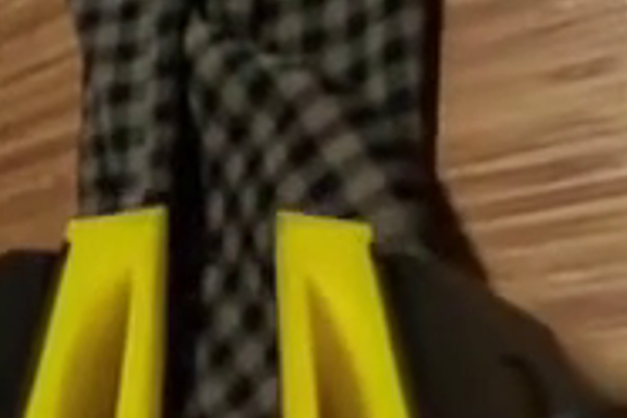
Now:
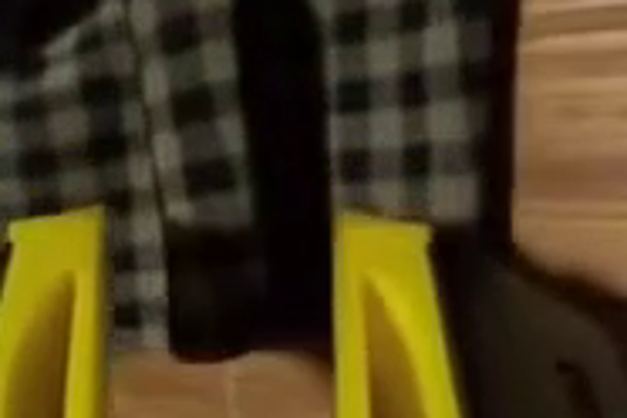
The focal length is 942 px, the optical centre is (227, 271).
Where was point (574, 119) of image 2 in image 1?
[510, 281]
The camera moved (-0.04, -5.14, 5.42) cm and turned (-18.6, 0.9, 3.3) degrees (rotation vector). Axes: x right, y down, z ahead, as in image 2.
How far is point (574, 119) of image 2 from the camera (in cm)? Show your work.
Match in image 1: (510, 281)
Lens distortion: too large to triangulate
Depth by eye ≈ 18.8 cm
